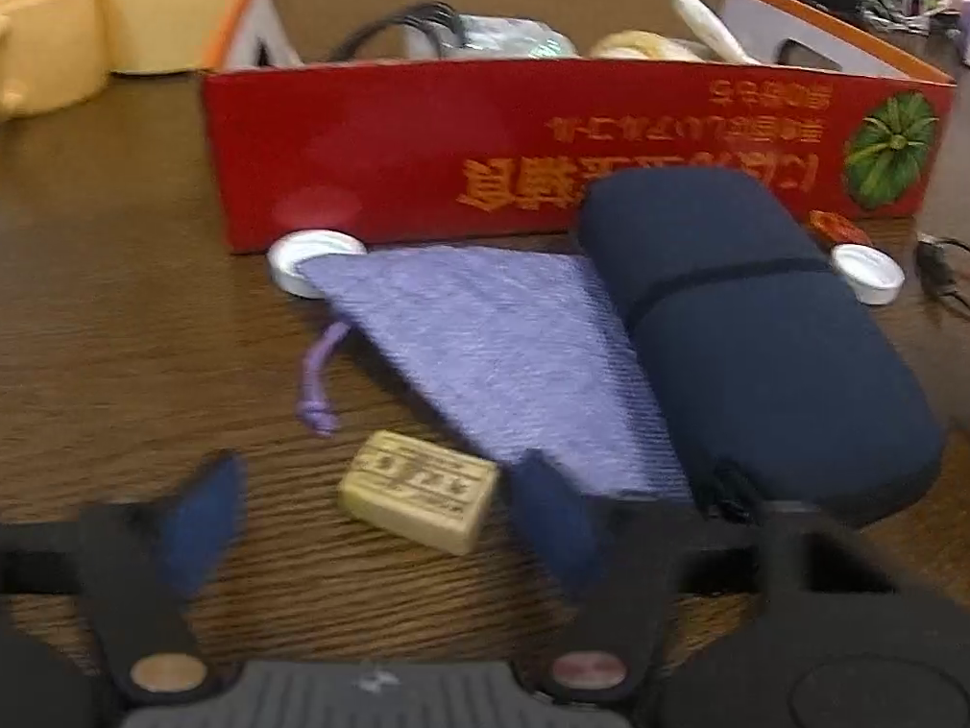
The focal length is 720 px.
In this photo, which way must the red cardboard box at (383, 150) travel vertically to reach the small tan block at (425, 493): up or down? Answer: Down
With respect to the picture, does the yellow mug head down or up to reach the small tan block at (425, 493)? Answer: Down
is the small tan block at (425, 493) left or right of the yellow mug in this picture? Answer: Right
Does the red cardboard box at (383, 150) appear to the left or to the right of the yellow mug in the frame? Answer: Right
